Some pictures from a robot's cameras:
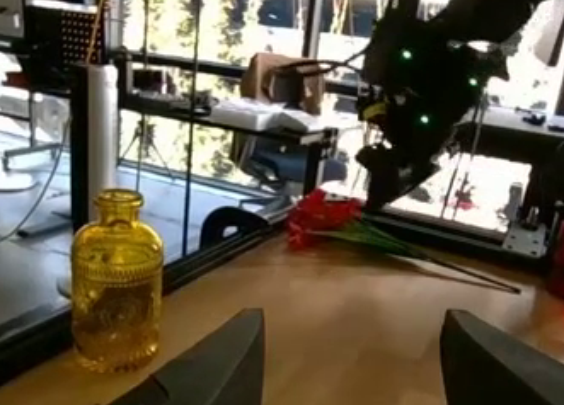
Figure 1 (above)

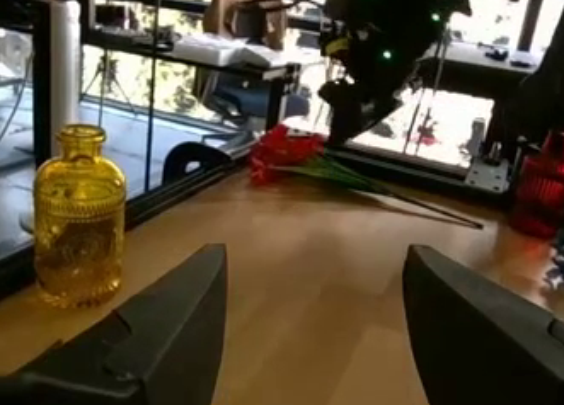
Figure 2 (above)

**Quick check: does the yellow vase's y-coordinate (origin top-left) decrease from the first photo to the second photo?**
Yes

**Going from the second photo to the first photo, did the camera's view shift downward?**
No

